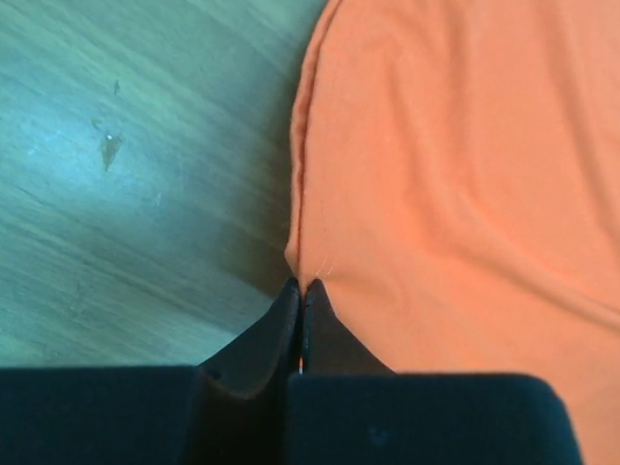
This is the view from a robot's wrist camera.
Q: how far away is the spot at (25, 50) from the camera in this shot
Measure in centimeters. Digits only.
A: 16.9
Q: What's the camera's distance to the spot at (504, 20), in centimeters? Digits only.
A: 26.8
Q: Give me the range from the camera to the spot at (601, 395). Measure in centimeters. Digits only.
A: 32.1
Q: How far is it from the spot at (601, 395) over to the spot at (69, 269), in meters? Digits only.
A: 0.353
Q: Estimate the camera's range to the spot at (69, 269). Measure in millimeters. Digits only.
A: 177
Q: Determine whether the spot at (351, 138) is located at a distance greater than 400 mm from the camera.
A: No.
